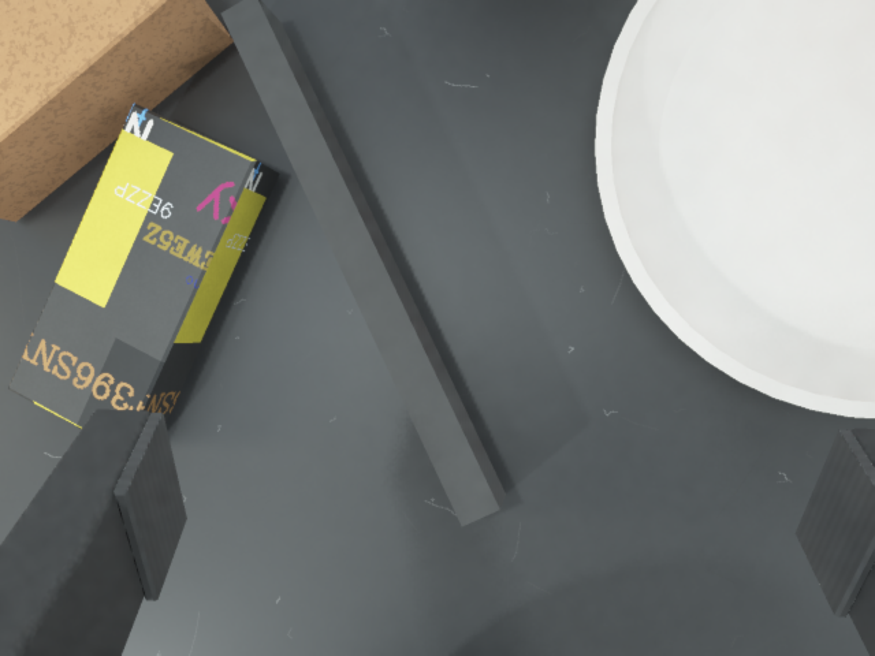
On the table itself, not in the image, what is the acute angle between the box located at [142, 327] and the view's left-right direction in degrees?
64 degrees
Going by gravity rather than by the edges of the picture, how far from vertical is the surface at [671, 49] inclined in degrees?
66 degrees
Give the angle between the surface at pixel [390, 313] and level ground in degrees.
0 degrees
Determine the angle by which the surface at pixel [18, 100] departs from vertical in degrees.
90 degrees
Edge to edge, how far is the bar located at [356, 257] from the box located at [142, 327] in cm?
0.8 centimetres
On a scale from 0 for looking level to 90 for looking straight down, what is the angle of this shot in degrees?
81 degrees
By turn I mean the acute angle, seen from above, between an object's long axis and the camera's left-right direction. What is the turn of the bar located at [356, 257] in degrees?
64 degrees
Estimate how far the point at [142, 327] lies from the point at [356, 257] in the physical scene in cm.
6.0 centimetres
